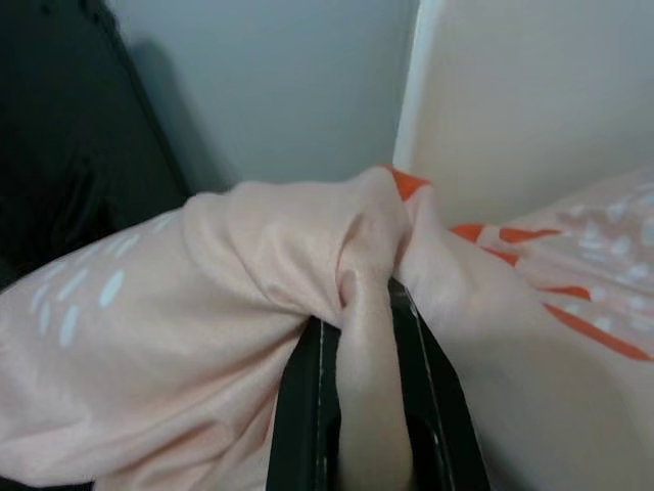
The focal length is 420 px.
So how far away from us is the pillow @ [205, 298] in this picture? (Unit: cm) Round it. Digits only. 10
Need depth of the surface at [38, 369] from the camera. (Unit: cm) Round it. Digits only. 13
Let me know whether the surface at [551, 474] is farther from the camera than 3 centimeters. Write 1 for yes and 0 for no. 1
